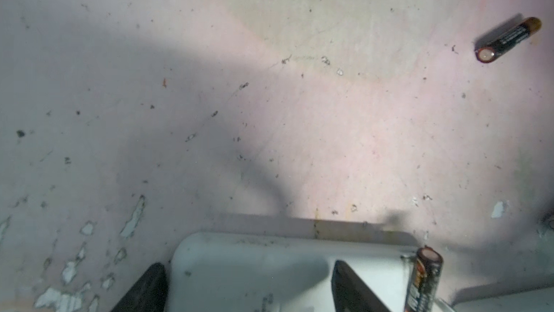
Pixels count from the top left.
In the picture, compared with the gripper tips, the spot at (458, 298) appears lower.
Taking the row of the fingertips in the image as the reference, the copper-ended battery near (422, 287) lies below it.
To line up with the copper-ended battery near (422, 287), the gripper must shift right.
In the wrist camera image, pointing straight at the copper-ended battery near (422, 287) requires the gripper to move down.
